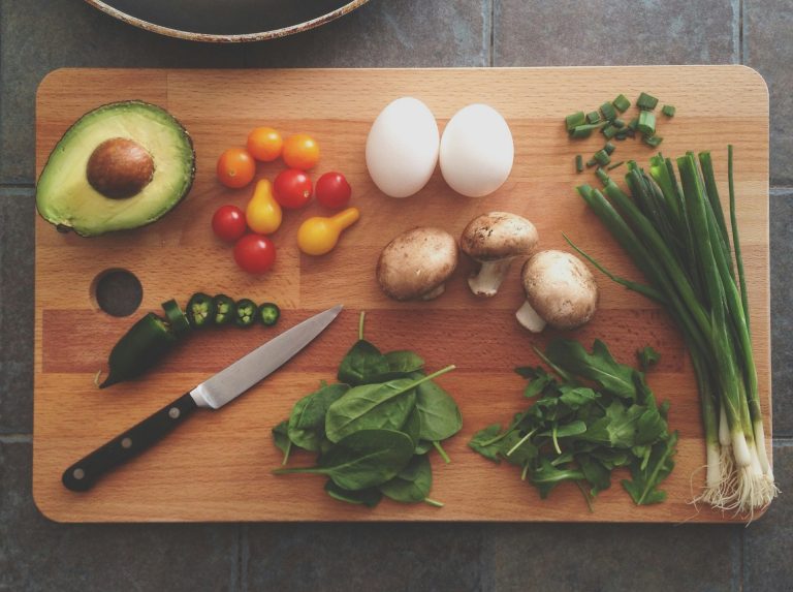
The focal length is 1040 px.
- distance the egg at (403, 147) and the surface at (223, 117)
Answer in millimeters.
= 116
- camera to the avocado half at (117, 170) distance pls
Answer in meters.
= 0.56
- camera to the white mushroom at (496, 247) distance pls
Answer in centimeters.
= 58
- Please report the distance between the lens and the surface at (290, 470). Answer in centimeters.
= 61
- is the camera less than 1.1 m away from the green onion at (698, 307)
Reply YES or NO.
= YES
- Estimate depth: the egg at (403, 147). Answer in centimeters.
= 58
